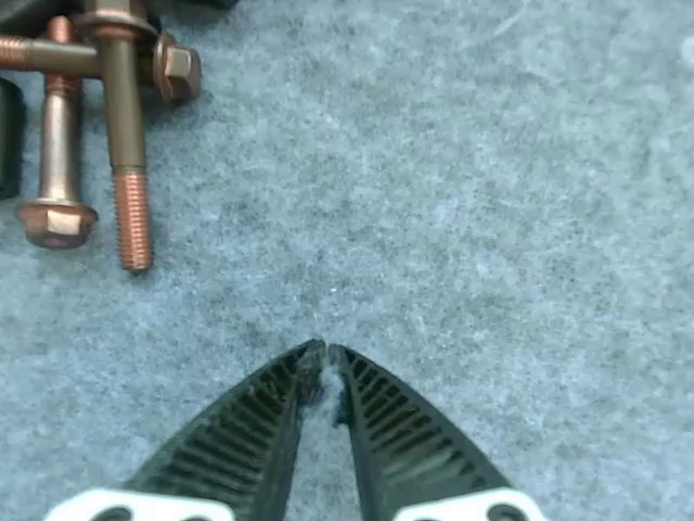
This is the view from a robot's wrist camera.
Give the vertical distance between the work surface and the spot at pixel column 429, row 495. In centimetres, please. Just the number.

5.4

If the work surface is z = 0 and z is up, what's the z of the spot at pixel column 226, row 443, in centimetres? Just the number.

4.5

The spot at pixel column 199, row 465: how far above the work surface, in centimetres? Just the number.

5.1

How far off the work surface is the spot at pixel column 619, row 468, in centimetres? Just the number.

0.0

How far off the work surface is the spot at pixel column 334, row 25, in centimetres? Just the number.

0.0

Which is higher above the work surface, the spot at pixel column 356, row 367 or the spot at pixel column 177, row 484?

spot at pixel column 177, row 484

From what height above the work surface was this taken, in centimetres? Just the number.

13.8

